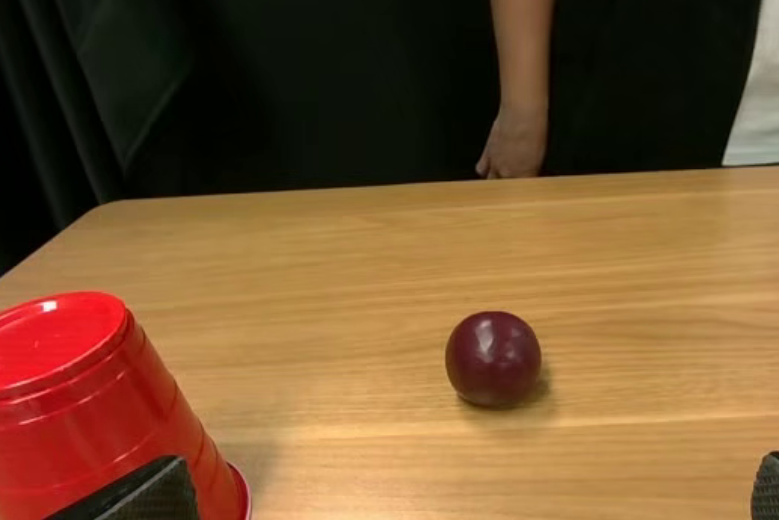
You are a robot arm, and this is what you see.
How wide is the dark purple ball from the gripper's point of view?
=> 5.1 centimeters
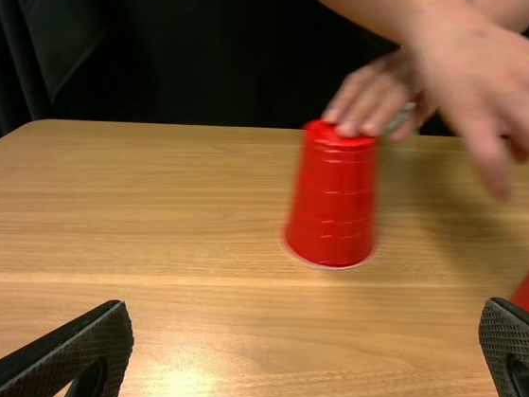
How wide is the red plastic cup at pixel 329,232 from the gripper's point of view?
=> 7.1 centimeters
